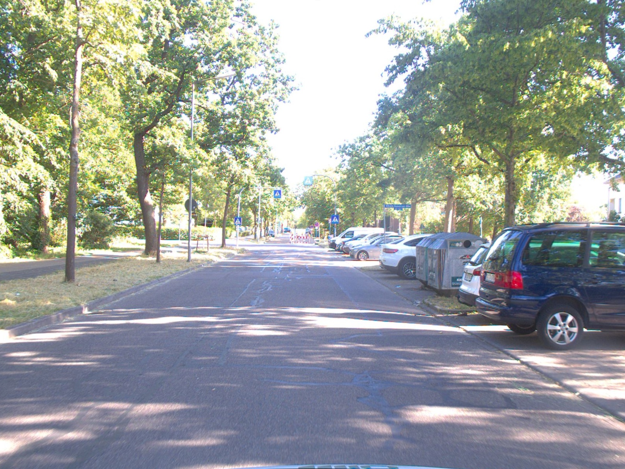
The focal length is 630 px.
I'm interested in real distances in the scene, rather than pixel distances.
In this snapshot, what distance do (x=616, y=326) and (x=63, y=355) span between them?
7.76m

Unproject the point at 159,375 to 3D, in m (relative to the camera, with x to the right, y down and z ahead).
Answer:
(-1.69, 1.48, 6.95)

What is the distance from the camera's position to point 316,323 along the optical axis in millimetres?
10990

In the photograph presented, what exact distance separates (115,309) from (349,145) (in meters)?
39.7

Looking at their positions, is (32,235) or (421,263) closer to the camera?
(421,263)

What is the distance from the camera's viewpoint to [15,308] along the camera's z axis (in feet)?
39.3

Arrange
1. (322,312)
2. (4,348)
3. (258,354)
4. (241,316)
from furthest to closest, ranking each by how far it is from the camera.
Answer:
1. (322,312)
2. (241,316)
3. (4,348)
4. (258,354)

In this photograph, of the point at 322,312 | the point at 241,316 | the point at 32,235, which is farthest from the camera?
the point at 32,235

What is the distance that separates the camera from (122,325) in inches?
432

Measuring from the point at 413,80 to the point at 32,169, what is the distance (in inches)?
730

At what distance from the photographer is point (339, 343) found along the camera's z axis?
8975mm

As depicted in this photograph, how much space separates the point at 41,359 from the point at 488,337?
21.2ft

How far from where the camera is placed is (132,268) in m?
24.0

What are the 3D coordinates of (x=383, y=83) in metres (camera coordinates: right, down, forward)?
(1.65, -3.37, 14.72)

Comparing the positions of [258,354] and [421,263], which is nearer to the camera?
[258,354]

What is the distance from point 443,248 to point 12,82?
735 inches

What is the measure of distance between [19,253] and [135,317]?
18.7 metres

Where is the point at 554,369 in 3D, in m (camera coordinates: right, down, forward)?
(2.88, 1.53, 7.48)

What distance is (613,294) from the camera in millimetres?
8961

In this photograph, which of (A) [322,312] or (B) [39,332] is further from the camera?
(A) [322,312]

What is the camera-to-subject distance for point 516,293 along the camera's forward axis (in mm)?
9041

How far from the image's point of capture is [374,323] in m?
11.3

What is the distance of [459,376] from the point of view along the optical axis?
700 centimetres
